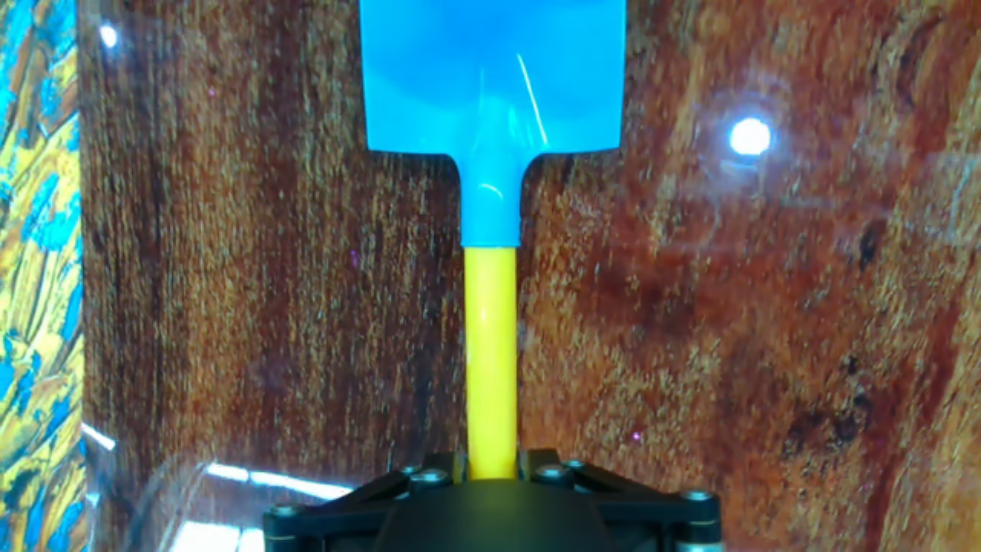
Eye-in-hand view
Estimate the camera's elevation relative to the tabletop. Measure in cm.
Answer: 29.2
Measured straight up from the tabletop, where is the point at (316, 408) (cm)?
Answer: 0.0
